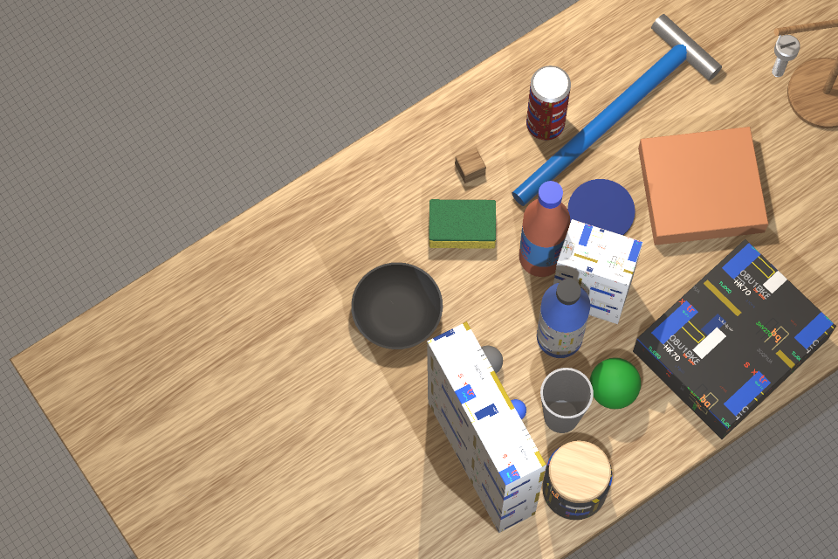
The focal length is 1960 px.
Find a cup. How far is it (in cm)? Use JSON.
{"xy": [565, 398], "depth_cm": 255.5}
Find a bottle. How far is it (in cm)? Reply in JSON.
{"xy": [563, 319], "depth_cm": 245.0}
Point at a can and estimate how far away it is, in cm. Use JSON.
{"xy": [548, 102], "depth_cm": 256.4}
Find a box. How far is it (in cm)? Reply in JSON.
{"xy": [484, 427], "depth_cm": 227.6}
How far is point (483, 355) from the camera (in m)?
2.305
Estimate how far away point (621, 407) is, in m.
2.526
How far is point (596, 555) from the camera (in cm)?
338.7
